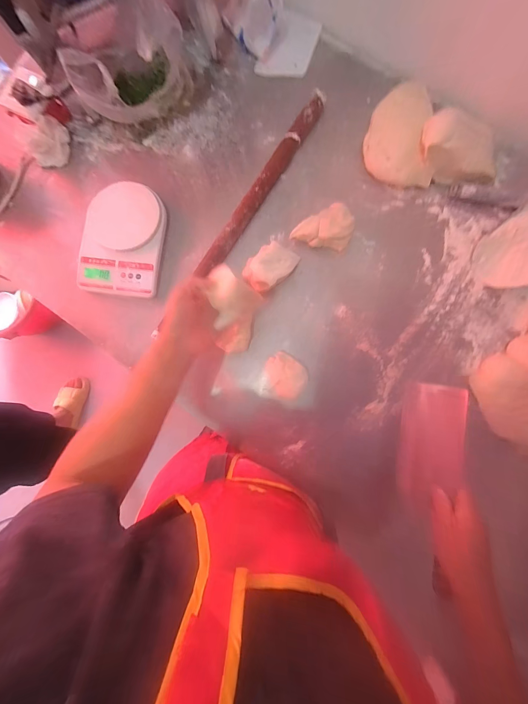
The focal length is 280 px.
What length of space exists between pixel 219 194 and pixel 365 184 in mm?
290

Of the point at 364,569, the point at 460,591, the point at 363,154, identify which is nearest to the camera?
the point at 460,591

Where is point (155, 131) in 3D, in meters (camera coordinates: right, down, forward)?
(-0.221, -0.451, 0.576)

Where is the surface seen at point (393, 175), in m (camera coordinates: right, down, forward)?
(0.241, -0.328, 0.525)

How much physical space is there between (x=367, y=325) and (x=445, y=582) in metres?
0.39

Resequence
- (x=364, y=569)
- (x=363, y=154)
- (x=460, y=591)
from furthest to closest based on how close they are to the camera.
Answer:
(x=363, y=154)
(x=364, y=569)
(x=460, y=591)

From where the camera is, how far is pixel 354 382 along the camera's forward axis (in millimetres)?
525

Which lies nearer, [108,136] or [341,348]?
[341,348]

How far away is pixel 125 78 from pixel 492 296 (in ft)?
2.81

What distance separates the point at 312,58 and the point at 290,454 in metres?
0.79

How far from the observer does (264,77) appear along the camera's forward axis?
580mm

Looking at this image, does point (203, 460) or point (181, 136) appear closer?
point (203, 460)

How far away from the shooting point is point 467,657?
318 millimetres

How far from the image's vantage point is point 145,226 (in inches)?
20.50

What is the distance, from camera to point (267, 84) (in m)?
0.58

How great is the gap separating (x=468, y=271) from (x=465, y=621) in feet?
1.73

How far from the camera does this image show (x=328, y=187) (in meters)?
0.56

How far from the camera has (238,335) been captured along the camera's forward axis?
50.8 centimetres

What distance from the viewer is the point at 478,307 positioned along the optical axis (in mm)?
525

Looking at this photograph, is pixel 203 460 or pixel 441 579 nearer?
pixel 441 579

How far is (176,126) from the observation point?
578mm

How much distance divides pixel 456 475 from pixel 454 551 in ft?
0.30

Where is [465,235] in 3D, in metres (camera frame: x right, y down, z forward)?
(0.380, -0.219, 0.532)
